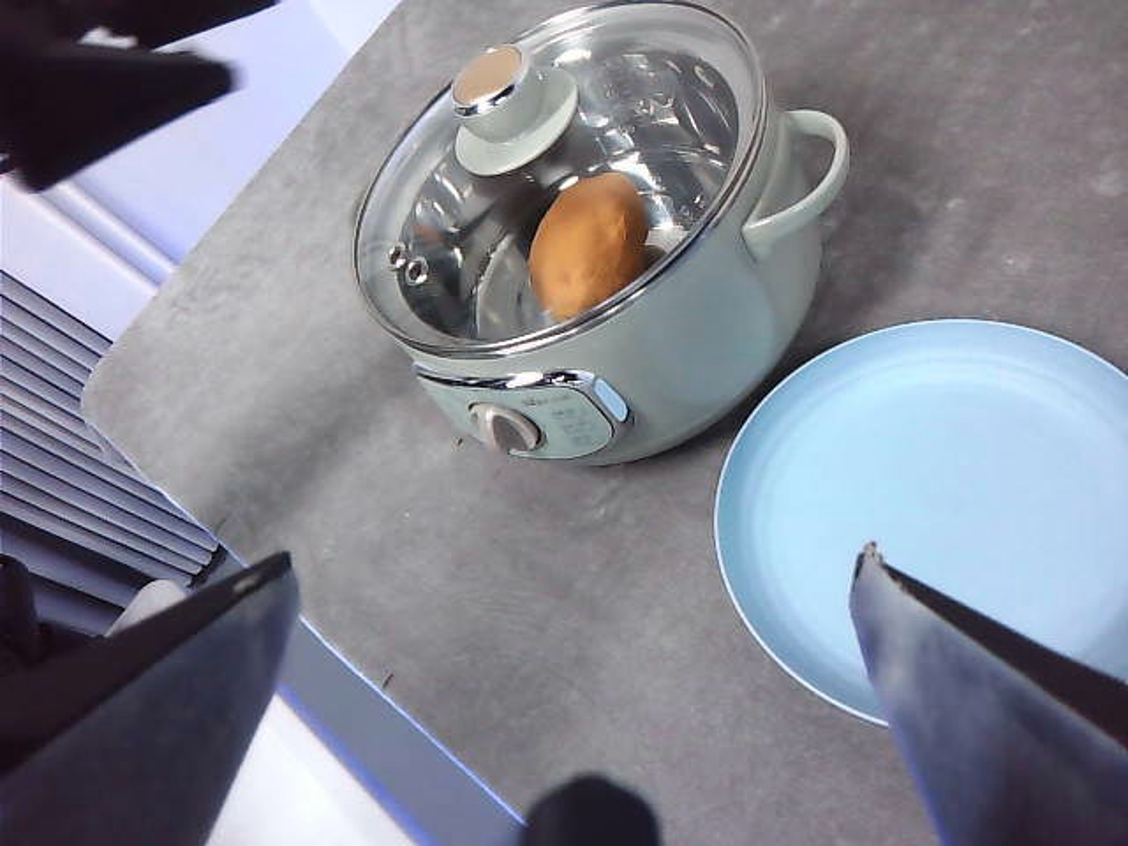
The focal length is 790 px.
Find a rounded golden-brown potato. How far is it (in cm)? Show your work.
Pixel: (586, 256)
Opposite edges: (530, 271), (644, 214)
Size in pixels = sqrt((644 - 530)^2 + (271 - 214)^2) = 127 px
Physical size ≈ 7.2 cm
Distance from the camera = focal length * physical size / size in pixels = 790 * 7.2 / 127 = 44.8 cm
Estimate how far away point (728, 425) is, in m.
0.455
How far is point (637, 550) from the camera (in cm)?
44.2
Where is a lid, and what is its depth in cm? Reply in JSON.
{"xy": [644, 92], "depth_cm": 45.9}
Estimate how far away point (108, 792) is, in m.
0.084
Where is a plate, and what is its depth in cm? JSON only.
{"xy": [961, 445], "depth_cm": 38.7}
